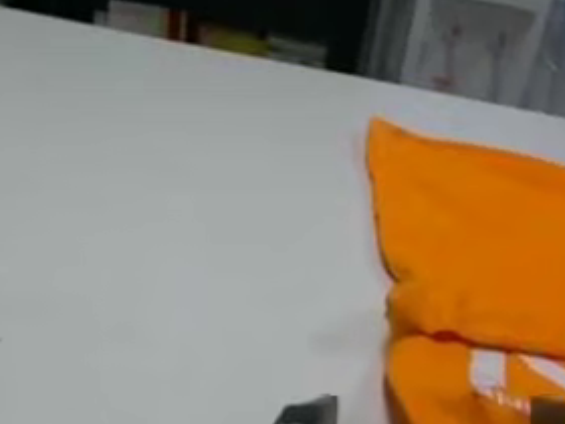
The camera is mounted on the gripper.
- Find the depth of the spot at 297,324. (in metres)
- That's 0.27 m.
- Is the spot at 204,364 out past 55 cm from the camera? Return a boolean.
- false
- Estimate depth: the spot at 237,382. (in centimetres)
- It's 24 cm away.
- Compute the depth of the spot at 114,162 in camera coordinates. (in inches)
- I'd say 15 in.
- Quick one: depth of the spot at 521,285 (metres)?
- Roughly 0.31 m.
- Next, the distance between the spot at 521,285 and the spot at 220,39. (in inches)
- About 59 in apart.
